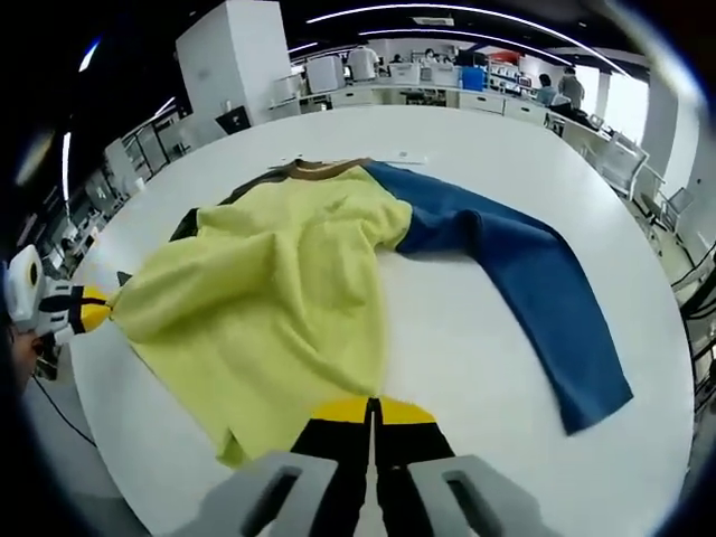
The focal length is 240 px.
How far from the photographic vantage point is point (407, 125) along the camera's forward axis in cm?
46.2

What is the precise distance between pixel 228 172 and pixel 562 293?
2.074ft

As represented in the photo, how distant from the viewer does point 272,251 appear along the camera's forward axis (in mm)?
163

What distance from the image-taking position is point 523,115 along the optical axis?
1282 mm

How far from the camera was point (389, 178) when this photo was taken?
27.7 cm

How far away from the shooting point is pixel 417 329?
155mm

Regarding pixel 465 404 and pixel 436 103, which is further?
pixel 436 103

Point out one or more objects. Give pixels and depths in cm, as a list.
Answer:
- white worktop (471, 337): 14.7 cm

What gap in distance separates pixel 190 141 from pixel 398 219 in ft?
7.016

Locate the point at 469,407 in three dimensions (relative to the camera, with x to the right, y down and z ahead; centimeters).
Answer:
(5.9, 7.1, 11.8)

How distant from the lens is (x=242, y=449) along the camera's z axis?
0.109 m

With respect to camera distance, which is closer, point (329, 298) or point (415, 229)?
point (329, 298)

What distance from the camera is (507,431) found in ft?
0.342

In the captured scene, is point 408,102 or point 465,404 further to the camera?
point 408,102

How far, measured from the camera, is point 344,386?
132 millimetres

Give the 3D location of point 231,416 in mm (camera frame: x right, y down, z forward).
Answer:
(-94, 87, 123)

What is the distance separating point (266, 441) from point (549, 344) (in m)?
0.202

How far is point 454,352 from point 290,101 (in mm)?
2650
